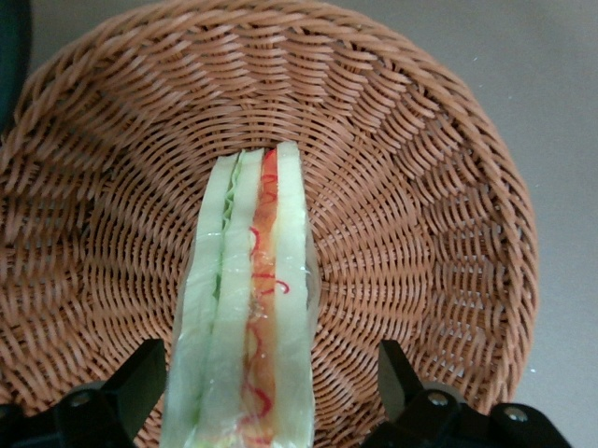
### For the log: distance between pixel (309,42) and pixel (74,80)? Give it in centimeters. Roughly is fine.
about 11 centimeters

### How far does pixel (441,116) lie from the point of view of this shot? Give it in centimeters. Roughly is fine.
about 18 centimeters

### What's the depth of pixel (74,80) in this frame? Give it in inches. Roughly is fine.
about 7 inches

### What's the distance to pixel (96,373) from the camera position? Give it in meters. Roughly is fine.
about 0.22 meters

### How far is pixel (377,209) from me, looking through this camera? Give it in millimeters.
about 215 millimeters

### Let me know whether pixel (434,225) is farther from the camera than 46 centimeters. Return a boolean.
false

